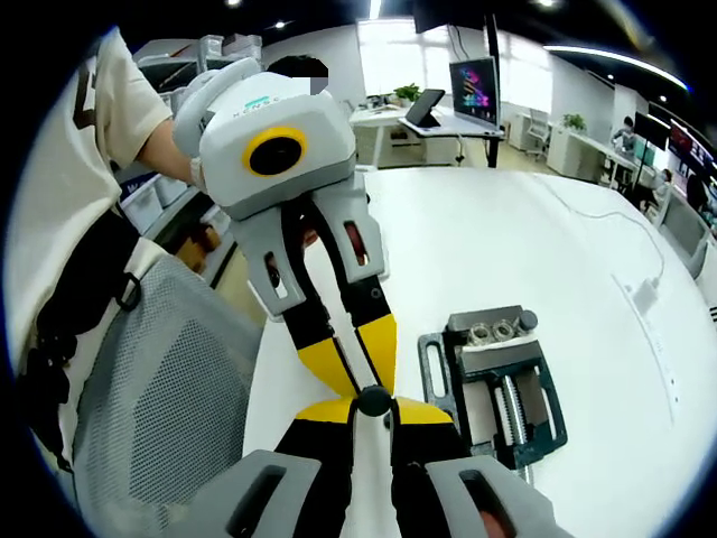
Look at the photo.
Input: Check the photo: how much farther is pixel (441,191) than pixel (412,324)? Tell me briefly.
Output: Pixel (441,191) is 21.5 centimetres farther back.
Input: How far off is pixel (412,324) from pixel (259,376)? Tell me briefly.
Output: The distance is about 18.0 centimetres.
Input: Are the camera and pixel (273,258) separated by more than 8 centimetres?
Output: Yes
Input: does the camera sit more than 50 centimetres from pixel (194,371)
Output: No
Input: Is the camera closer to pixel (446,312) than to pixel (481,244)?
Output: Yes
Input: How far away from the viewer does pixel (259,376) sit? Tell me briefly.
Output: It's roughly 22.8 centimetres from the lens.
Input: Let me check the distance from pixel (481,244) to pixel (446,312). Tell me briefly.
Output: I'd say 14.8 centimetres.
